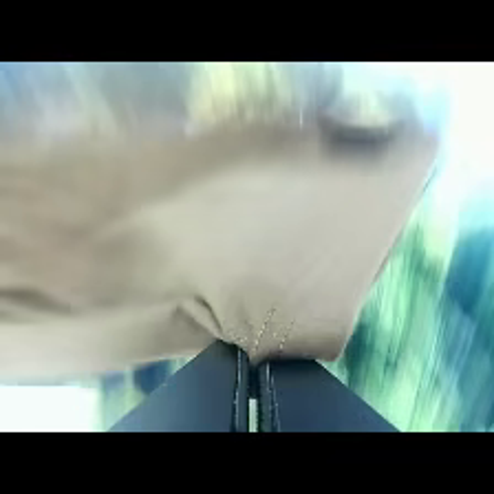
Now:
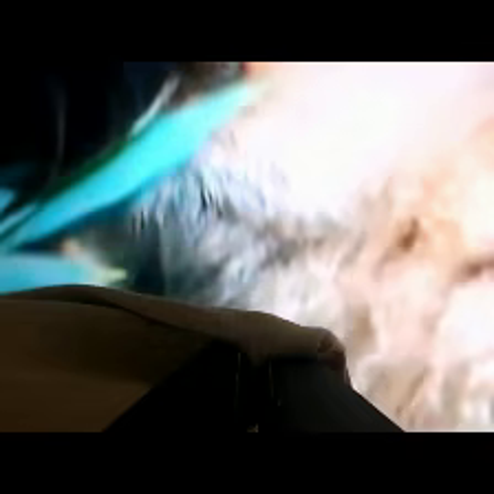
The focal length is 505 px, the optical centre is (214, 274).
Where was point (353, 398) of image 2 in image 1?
on the gripper
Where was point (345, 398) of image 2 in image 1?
on the gripper
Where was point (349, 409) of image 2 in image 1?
on the gripper
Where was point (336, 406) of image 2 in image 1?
on the gripper
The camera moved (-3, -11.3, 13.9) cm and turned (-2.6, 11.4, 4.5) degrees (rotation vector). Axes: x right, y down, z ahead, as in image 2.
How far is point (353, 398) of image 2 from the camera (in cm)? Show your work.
Match in image 1: it moves with the camera, so can't triangulate
Depth ≈ 11.8 cm
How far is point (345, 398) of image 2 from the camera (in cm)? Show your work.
Match in image 1: it moves with the camera, so can't triangulate
Depth ≈ 11.7 cm
